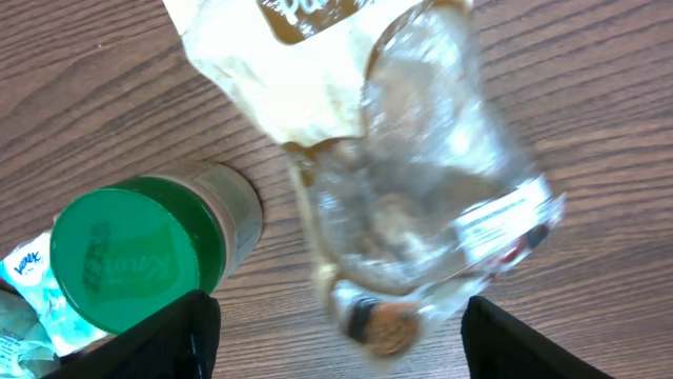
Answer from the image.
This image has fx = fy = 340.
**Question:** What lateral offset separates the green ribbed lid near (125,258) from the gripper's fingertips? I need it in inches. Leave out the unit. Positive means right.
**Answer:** -3.4

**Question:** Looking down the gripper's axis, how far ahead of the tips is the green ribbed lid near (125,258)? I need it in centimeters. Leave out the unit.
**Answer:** 4.1

